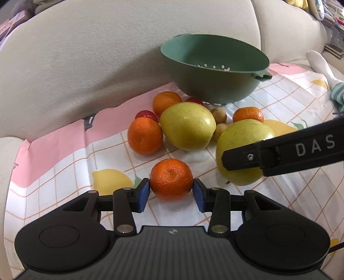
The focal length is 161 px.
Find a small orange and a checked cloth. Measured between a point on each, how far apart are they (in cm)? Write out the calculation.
Small orange: at (171, 179), depth ~ 13.5 cm
Checked cloth: at (64, 172), depth ~ 20.0 cm
Offset across the image ~ 16.4 cm
Depth offset = 20.0 - 13.5 = 6.5 cm
Straight-line distance = sqrt(offset across the image**2 + depth offset**2) = sqrt(16.4**2 + 6.5**2) = 17.6 cm
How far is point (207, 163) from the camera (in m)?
0.195
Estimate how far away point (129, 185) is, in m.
0.183
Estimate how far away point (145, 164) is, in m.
0.201
